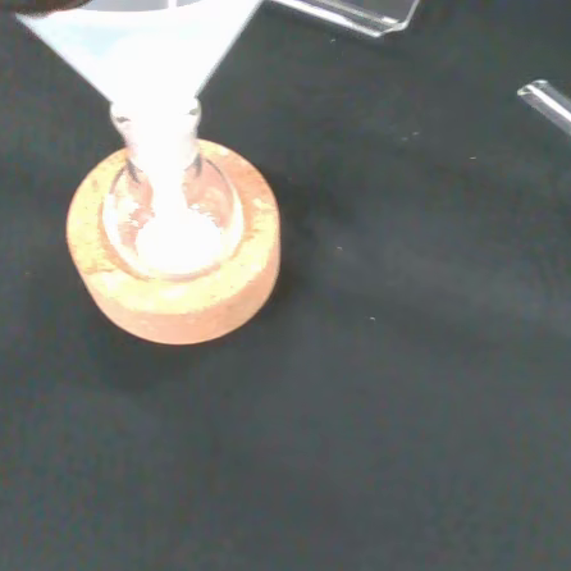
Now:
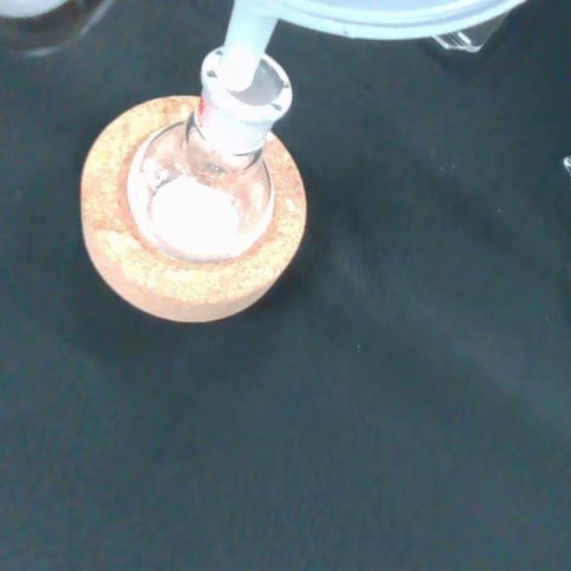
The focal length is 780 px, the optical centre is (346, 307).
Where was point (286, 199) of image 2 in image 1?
[253, 199]
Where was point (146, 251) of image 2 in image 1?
[139, 281]
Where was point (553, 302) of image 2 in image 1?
[554, 223]
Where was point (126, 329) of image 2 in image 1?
[149, 364]
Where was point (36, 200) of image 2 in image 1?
[42, 277]
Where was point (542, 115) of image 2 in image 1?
[487, 63]
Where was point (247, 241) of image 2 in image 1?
[227, 245]
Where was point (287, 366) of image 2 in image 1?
[307, 355]
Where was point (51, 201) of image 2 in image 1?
[56, 274]
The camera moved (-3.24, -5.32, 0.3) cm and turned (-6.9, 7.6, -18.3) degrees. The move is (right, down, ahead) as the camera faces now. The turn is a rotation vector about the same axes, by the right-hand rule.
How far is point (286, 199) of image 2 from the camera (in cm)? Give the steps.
Match in image 1: (253, 199)
Lens distortion: small
Without the rotation = (253, 199) rotated by (6.9, -7.6, 18.3) degrees = (200, 57)
Parallax in y = 57 - 199 = -142 px
Pixels from centre = 57 - 307 = -250 px
Depth = (focal length × move down - pixels from centre × move ahead) / parallax = (780 × (-5.32) - (-250) × 0.3) / (-142) = (-4149.6 - (-75)) / (-142) = -4074.6 / (-142) = 28.7 cm
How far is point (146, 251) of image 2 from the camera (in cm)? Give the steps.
Match in image 1: (139, 281)
Lens distortion: small
Without the rotation = (139, 281) rotated by (6.9, -7.6, 18.3) degrees = (56, 99)
Parallax in y = 99 - 251 = -152 px
Pixels from centre = 99 - 307 = -208 px
Depth = (focal length × move down - pixels from centre × move ahead) / parallax = (780 × (-5.32) - (-208) × 0.3) / (-152) = (-4149.6 - (-62.4)) / (-152) = -4087.2 / (-152) = 26.9 cm
